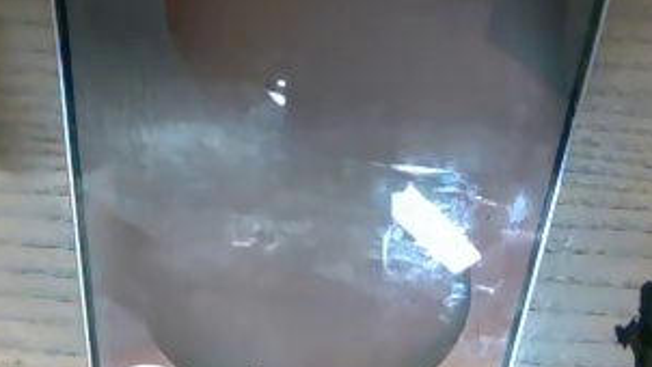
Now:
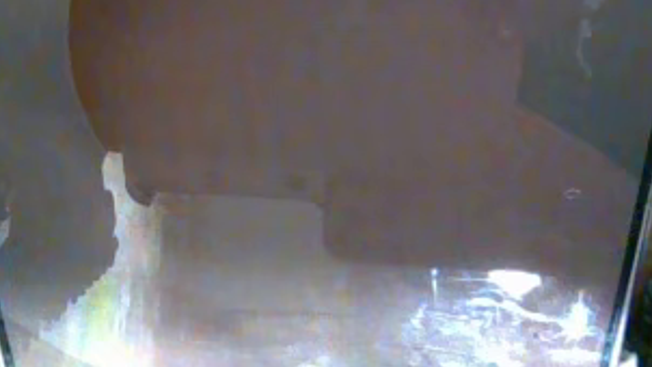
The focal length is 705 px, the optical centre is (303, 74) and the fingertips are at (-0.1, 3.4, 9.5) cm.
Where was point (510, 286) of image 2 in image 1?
[472, 177]
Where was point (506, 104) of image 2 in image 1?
[476, 40]
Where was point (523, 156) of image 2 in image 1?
[485, 80]
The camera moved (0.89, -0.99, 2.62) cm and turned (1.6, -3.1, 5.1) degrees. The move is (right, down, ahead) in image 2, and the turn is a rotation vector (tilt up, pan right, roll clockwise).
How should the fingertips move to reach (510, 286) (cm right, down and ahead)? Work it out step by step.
Same point in image 1: (472, 177)
Lens distortion: small
Without the rotation = (472, 177) rotated by (-1.6, 3.1, -5.1) degrees = (523, 181)
Disparity in y = 181 - 286 = -105 px
Pixels from centre = 181 - 74 = 107 px
Depth = (focal length · move down - pixels from centre · move ahead) / disparity = (705 · (-0.99) - 107 · 2.62) / (-105) = (-697.95 - 280.34) / (-105) = -978.29 / (-105) = 9.3 cm
Right of the camera = (x - centre x) · depth / focal length = (510 - 303) · 9.3 / 705 = 2.7 cm
Down from the camera = (y - centre y) · depth / focal length = (286 - 74) · 9.3 / 705 = 2.8 cm
Offset = (right, down, depth) - fingertips = (2.7, 2.8, 9.3) - (-0.1, 3.4, 9.5) = (2.8, -0.6, -0.2) cm
Between the fingers? maybe
